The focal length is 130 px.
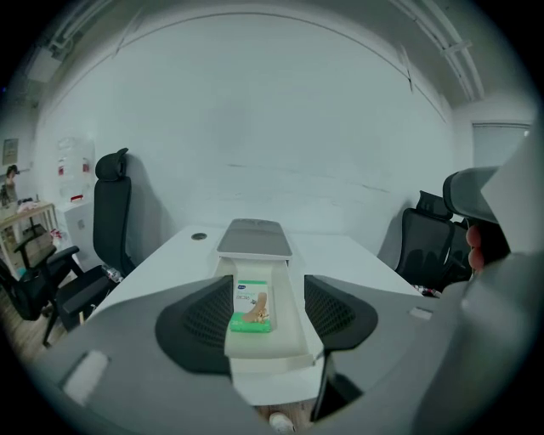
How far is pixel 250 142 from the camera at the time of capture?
1.772ft

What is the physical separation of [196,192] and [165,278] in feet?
1.397

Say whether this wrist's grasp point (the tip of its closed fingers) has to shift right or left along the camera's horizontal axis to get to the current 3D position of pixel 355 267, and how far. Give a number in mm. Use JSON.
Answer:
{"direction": "right", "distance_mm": 313}

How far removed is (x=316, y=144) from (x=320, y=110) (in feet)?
0.620

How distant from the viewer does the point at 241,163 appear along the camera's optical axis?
0.565 metres

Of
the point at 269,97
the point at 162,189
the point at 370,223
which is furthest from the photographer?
the point at 370,223

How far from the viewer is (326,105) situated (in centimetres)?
51.2

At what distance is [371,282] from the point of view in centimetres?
34.4

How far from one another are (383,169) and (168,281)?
1.173 m

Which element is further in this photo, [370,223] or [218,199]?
[370,223]

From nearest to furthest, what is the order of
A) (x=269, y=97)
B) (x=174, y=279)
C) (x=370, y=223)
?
(x=174, y=279) < (x=269, y=97) < (x=370, y=223)

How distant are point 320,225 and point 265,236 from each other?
40.5 centimetres

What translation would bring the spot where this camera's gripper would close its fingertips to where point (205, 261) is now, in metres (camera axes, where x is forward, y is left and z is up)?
(0.270, 0.227, -0.096)

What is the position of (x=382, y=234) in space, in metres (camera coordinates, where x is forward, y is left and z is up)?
(0.783, -0.824, -0.138)

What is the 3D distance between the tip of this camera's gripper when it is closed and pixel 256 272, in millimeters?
264

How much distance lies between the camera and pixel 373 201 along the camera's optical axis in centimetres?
70.0

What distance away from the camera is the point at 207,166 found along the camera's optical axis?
54.8 centimetres

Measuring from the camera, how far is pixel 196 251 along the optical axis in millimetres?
418

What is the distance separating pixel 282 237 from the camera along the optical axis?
414 mm

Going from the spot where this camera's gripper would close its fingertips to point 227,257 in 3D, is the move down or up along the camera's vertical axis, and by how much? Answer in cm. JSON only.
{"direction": "down", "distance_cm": 5.5}

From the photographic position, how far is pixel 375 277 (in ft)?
1.198

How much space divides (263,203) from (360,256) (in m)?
0.523

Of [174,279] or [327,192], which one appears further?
[327,192]

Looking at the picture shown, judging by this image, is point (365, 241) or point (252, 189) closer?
point (252, 189)

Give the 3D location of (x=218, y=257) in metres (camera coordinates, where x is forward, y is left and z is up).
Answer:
(0.295, 0.131, -0.104)

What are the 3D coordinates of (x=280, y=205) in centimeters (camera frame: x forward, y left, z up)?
(64.1, -4.5, 5.4)

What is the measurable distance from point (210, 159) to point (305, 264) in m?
0.611
